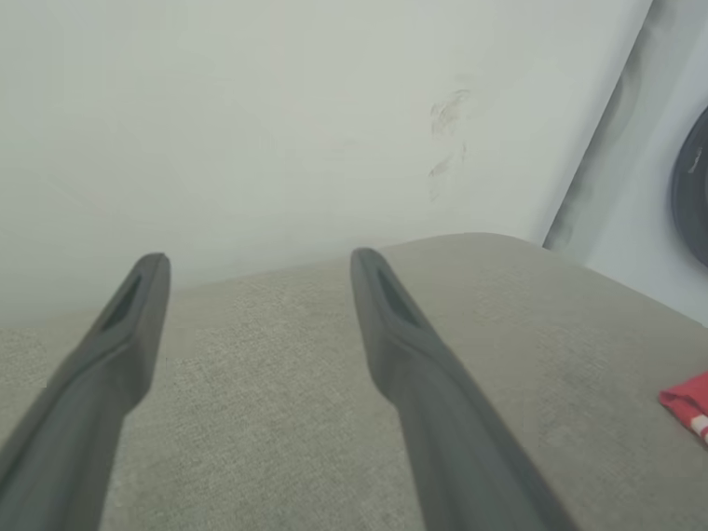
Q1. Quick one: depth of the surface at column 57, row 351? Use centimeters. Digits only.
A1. 25.0

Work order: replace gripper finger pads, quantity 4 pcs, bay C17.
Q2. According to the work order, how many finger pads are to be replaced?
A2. 4 pcs

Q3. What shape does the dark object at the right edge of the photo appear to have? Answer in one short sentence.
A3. It appears to be round, with a curved outer edge.

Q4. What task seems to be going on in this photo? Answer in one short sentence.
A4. The gripper seems to be getting ready to pick up a piece of cloth.

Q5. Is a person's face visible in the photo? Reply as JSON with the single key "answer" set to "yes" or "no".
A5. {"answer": "no"}

